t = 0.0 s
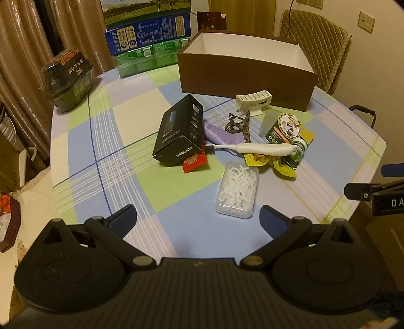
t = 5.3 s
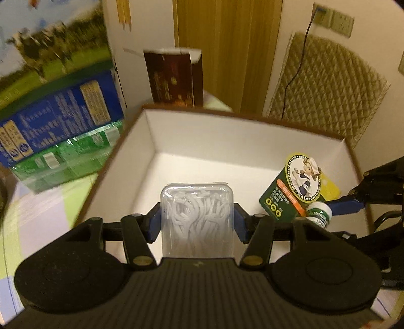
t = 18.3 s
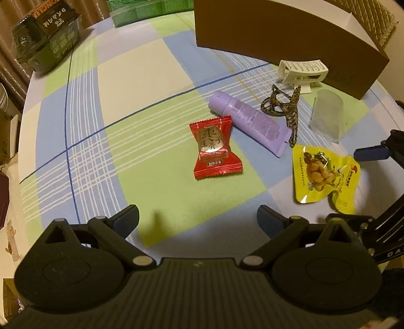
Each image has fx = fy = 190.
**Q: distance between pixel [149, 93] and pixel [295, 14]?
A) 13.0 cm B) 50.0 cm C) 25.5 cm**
C) 25.5 cm

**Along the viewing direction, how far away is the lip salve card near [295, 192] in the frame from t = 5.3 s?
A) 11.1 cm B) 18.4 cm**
B) 18.4 cm

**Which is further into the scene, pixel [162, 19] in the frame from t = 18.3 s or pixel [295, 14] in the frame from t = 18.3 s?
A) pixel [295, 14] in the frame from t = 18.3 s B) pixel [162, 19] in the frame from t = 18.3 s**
B) pixel [162, 19] in the frame from t = 18.3 s

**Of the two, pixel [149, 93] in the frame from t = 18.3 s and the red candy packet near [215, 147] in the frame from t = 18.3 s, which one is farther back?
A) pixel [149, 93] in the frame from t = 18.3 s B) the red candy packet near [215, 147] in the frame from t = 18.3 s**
A) pixel [149, 93] in the frame from t = 18.3 s

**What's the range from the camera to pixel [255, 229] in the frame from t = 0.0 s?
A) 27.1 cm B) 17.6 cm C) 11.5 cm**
A) 27.1 cm

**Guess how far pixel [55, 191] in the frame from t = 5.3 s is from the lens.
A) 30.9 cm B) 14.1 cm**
A) 30.9 cm

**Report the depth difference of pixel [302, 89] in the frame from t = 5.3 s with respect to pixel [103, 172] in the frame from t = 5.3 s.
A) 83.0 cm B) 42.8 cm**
B) 42.8 cm

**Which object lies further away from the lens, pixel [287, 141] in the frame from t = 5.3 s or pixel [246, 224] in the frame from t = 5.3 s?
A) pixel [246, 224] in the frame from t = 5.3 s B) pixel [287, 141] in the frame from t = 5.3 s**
B) pixel [287, 141] in the frame from t = 5.3 s

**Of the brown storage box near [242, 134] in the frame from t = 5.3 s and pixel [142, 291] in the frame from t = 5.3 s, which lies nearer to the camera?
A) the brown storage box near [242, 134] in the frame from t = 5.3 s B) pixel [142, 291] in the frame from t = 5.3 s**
B) pixel [142, 291] in the frame from t = 5.3 s

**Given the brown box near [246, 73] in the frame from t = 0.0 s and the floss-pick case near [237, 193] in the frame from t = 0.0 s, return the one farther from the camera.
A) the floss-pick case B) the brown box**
B) the brown box

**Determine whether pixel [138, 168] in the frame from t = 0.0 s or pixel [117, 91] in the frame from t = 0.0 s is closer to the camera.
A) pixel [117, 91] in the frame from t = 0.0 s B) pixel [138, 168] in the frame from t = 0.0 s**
B) pixel [138, 168] in the frame from t = 0.0 s

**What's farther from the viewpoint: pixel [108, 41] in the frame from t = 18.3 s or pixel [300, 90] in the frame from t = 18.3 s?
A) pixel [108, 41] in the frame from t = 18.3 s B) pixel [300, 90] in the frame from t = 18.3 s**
A) pixel [108, 41] in the frame from t = 18.3 s

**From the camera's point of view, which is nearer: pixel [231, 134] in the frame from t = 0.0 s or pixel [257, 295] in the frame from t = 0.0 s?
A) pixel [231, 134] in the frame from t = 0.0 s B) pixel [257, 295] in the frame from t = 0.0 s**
B) pixel [257, 295] in the frame from t = 0.0 s

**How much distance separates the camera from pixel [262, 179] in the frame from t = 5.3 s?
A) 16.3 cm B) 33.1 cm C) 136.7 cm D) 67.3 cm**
B) 33.1 cm

